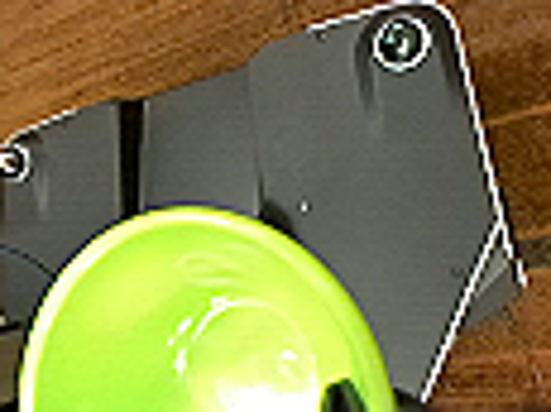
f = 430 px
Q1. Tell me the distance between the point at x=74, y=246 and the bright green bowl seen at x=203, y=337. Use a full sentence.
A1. The Euclidean distance from the point at x=74, y=246 to the bright green bowl seen at x=203, y=337 measures 47.0 cm.

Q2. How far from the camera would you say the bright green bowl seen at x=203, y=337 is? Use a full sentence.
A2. The bright green bowl seen at x=203, y=337 has a depth from the camera of 17.3 cm.

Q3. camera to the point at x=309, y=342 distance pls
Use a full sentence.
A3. Measured from the camera, the point at x=309, y=342 is 15.5 cm away.

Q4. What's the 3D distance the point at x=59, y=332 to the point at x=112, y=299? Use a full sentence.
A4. The point at x=112, y=299 lies at a distance from the point at x=59, y=332 of about 2.2 cm.

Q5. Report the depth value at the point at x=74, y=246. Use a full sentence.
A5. In this image, the depth of the point at x=74, y=246 is roughly 58.1 cm.

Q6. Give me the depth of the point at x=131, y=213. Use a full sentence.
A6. Seen from the camera, the point at x=131, y=213 lies at a depth of 57.4 cm.

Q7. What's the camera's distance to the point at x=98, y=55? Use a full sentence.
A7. The range from the camera to the point at x=98, y=55 is 86.1 cm.

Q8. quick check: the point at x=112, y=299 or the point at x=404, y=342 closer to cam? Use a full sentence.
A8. Comparing the point at x=112, y=299 with the point at x=404, y=342, the nearer to the camera is the point at x=112, y=299.

